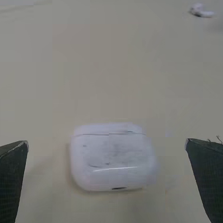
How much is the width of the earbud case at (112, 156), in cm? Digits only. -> 5.0
